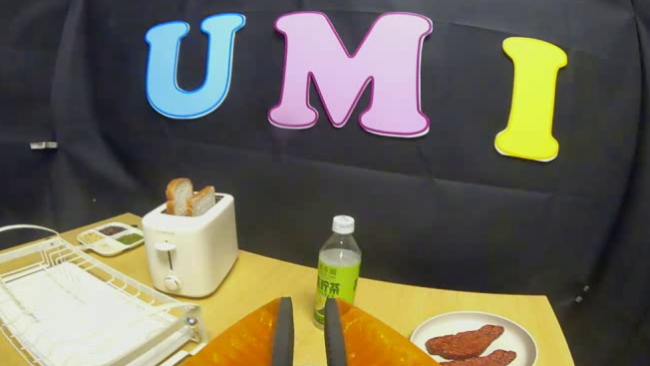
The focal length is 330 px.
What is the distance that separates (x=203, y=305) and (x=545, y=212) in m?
0.746

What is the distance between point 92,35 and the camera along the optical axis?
2.546ft

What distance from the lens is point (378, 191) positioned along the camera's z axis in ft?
2.268

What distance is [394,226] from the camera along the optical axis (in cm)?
70.0

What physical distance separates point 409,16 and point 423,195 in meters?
0.444

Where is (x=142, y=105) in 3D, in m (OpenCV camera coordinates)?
(-0.505, -0.242, 0.778)

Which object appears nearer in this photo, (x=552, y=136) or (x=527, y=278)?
(x=552, y=136)

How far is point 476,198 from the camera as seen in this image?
2.137ft

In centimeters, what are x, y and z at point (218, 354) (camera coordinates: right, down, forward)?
(-3.5, 6.7, 9.1)

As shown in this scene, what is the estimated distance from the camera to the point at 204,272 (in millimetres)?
509

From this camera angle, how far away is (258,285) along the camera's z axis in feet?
1.963

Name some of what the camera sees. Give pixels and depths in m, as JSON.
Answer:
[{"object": "orange plate", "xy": [224, 354], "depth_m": 0.092}, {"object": "empty dish rack", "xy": [76, 314], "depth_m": 0.379}]

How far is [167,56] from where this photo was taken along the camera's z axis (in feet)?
2.380

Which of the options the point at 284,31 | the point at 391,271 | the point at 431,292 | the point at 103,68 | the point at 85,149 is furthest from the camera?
the point at 85,149

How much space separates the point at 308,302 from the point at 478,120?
529mm

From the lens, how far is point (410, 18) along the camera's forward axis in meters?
0.594

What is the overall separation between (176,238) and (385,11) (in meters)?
0.653

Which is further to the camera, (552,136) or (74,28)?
(74,28)
